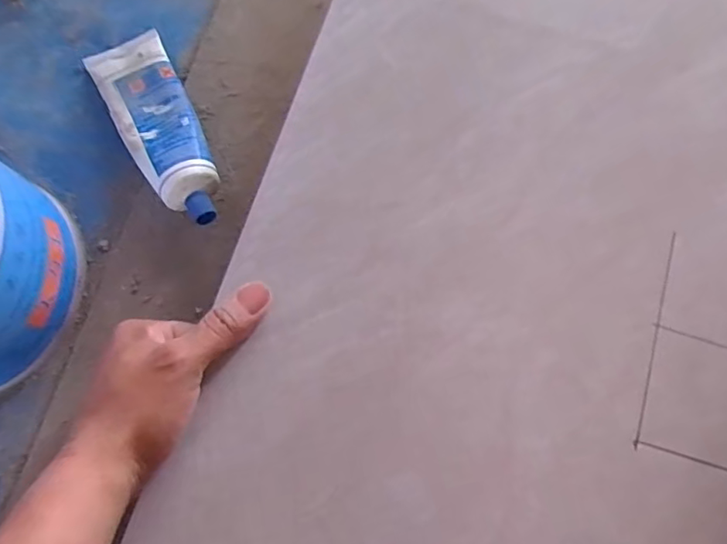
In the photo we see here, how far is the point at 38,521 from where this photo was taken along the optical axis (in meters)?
0.230

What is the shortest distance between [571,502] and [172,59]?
42.2cm

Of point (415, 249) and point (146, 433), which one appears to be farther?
point (415, 249)

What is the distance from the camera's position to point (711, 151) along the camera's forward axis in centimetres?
34.3

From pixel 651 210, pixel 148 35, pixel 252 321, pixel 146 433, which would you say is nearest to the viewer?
pixel 146 433

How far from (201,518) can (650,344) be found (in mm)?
280

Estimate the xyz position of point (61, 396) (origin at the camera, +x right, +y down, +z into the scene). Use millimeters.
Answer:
(-203, 84, 353)

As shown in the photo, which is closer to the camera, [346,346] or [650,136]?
[346,346]

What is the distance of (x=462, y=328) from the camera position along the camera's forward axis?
0.313 m

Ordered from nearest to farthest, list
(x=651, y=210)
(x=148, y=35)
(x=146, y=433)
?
(x=146, y=433) → (x=651, y=210) → (x=148, y=35)

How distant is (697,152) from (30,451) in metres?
0.478

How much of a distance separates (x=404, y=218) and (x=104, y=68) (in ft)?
0.901

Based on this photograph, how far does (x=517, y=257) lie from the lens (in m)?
0.324

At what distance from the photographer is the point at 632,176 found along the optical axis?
341 millimetres

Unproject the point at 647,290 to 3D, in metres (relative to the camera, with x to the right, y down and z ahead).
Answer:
(0.177, 0.011, 0.327)

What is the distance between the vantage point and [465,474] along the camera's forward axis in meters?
0.297

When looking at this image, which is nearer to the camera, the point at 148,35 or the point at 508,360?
the point at 508,360

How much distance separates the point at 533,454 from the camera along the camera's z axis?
0.986 ft

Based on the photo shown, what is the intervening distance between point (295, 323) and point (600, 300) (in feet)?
0.618

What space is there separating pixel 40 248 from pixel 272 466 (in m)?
0.195

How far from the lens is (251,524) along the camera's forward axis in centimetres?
28.5

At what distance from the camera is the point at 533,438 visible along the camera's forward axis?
11.90 inches

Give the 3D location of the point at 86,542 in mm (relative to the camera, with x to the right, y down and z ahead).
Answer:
(-127, 124, 240)
